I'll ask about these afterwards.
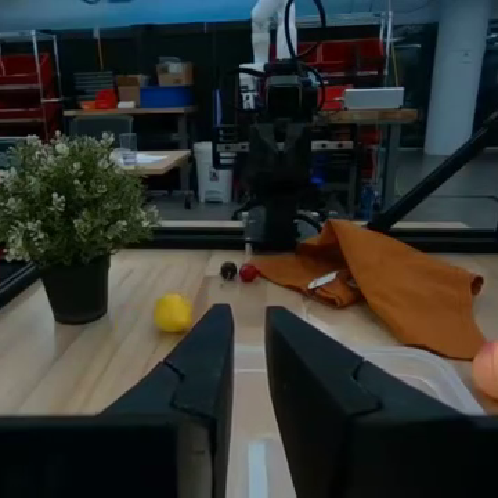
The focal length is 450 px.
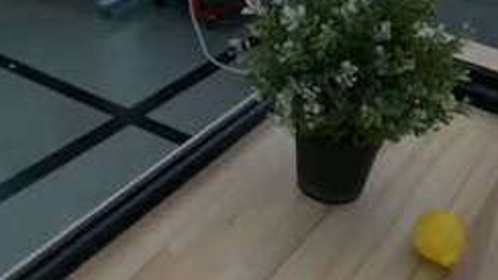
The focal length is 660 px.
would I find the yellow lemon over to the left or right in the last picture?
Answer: Right
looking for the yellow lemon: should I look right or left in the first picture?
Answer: Left
